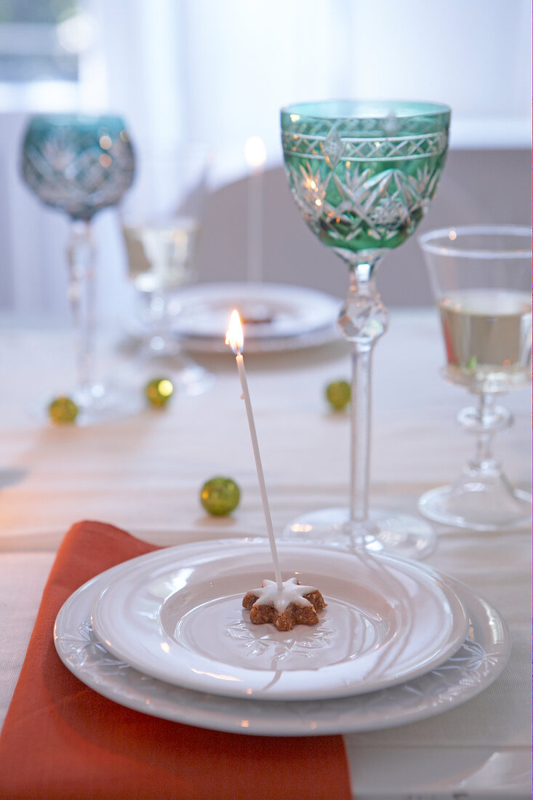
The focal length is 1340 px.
From end to end, how long is the white candle seen at [238, 349] (cm)? Just the number. -> 13.8
Give me the depth of the white candle seen at [238, 349]. (Unit: cm) Just the number. -> 65.4
